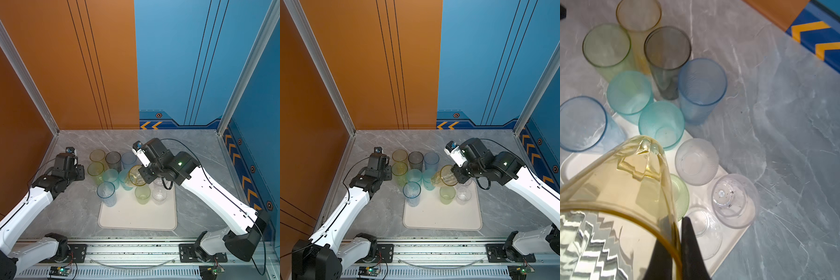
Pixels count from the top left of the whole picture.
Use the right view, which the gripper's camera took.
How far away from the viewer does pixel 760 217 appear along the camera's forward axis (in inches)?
14.89

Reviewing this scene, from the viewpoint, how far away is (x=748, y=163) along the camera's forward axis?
39.7cm

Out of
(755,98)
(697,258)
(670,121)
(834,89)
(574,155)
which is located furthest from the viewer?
(834,89)

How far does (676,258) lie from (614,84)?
279mm

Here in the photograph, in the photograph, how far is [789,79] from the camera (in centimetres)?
45.8

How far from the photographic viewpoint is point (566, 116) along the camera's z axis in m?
0.22

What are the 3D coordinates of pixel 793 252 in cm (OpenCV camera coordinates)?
(19.6, 22.7, 37.5)

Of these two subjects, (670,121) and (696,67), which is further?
(696,67)

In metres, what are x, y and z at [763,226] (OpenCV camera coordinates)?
(0.136, 0.178, 0.375)

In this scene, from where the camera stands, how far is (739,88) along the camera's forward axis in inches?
17.00

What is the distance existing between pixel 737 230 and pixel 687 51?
35.8cm

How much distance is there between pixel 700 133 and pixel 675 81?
14.5 centimetres

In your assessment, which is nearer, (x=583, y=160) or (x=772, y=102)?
(x=583, y=160)

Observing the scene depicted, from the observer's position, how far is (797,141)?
16.82 inches

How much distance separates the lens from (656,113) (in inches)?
10.37

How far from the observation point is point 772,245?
37.1 centimetres

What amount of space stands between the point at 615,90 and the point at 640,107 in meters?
0.06

